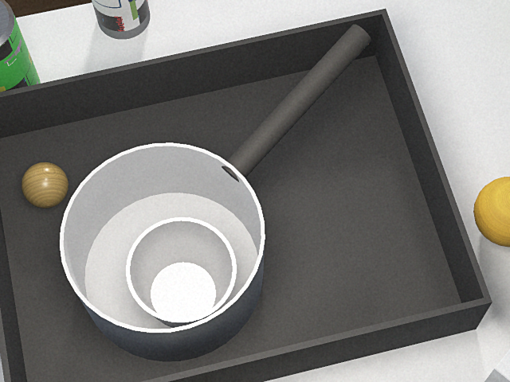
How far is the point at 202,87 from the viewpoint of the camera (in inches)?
39.49

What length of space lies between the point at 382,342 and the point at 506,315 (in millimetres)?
125

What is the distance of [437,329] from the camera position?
0.878 meters

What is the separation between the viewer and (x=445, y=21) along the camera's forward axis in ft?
3.440

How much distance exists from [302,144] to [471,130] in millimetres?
165

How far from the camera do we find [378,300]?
92.1cm

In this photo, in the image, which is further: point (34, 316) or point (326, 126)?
point (326, 126)

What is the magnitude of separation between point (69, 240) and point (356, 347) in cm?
25.9

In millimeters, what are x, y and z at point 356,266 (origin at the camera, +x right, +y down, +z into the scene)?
(93, 69, 935)

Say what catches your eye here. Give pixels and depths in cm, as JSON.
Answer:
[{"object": "pot", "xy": [175, 192], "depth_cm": 96.4}, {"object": "ball", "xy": [45, 185], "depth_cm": 93.0}]

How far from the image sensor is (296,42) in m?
0.972

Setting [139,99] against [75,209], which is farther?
[139,99]

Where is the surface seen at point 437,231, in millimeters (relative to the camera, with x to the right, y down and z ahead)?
(168, 37, 944)

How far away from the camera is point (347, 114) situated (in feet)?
3.285

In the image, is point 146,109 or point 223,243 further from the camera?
point 146,109

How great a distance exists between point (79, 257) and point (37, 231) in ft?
0.227

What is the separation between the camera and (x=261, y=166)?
979 millimetres

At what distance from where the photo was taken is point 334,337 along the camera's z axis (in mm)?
833
